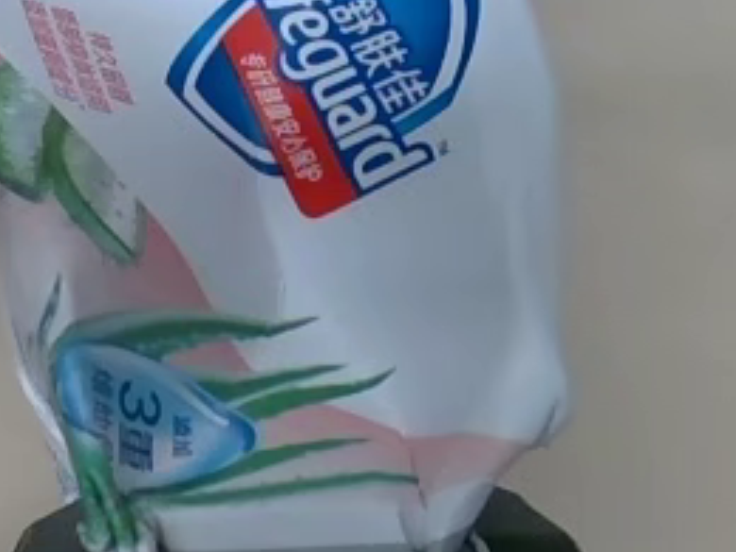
The Euclidean distance from the blue logo at (341,52) to the point at (151,287) measures 30 millimetres.
The scene depth at the blue logo at (341,52) is 102 millimetres.
A string stretched from the point at (24,108) to the point at (142,9) would measure 14 millimetres.
